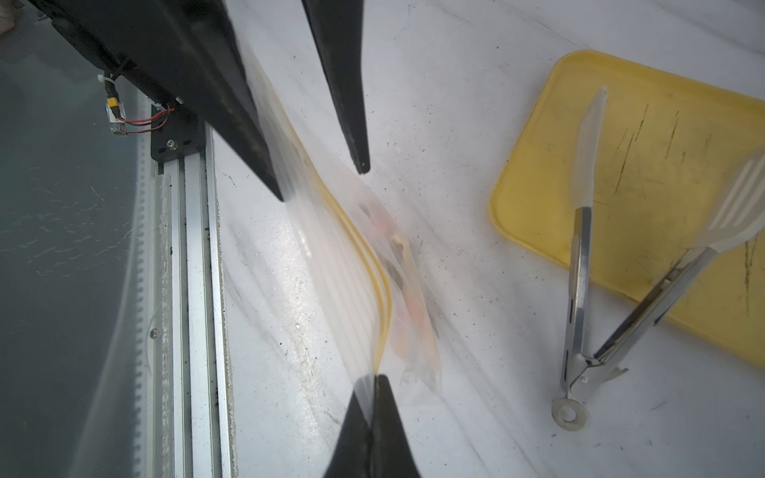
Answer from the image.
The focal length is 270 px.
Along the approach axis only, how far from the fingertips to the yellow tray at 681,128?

22.3 cm or so.

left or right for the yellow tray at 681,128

Right, as far as I can tell.

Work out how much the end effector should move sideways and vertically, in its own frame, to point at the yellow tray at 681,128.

Shift 30.5 cm to the right and 6.1 cm up.

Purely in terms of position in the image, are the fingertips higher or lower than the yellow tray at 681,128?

The fingertips are lower in the image.

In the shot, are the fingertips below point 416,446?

No.

